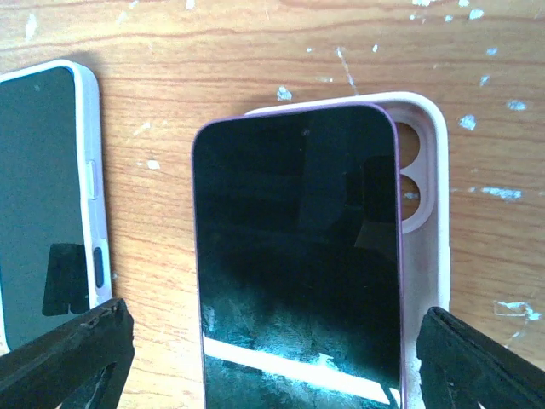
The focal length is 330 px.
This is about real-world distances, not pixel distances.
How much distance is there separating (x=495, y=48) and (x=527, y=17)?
1.1 centimetres

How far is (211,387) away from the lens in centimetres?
12.4

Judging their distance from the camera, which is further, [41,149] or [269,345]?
[41,149]

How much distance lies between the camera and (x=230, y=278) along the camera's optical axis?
0.119 m

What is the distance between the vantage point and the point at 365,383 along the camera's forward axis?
0.338 ft

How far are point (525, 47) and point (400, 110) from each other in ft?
0.130

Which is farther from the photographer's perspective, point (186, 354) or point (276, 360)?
point (186, 354)

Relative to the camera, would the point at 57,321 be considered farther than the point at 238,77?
Yes

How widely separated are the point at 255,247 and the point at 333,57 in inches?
2.91

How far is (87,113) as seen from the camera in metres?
0.151

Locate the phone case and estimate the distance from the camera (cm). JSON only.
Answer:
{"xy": [424, 273], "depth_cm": 11.3}

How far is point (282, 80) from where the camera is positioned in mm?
128

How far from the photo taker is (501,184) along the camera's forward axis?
104 millimetres

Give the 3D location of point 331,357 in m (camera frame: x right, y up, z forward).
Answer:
(0.019, -0.050, 0.106)

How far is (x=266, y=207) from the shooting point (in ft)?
0.370

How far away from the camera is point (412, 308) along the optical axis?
0.378 feet

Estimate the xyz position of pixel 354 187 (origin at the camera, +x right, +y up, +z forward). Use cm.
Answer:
(2.5, 0.5, 10.1)

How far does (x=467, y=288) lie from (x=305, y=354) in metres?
0.058
